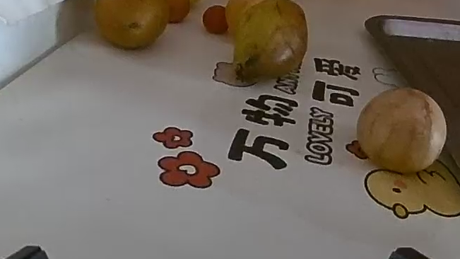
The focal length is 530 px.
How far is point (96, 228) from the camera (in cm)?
22.1
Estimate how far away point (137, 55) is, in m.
0.382
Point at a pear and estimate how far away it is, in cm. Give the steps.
Location: (270, 34)
Opposite edges: (234, 39), (307, 39)
Span in pixels = 307 - 234 = 73 px
Real span ~ 5.2 cm
Depth = focal length * real span / span in pixels = 530 * 5.2 / 73 = 37.8 cm
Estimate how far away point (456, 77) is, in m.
0.420
